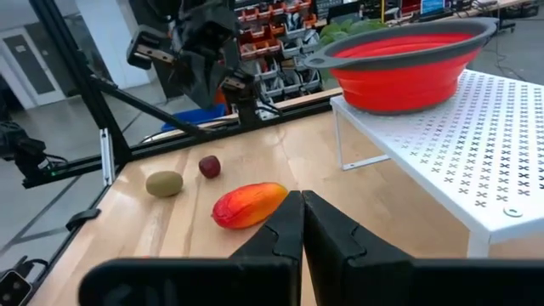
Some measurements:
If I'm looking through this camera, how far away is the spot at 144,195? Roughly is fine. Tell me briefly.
That's 0.6 m.
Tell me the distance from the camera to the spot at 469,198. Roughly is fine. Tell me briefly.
Maybe 0.2 m.
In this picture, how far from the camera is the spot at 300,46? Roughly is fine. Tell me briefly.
2.2 m, roughly.
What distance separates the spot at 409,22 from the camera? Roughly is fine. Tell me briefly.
Close to 2.4 m.
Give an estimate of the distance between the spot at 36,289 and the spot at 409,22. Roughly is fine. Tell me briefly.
They're about 2.8 m apart.
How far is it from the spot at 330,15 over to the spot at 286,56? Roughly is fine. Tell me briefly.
That's roughly 0.5 m.
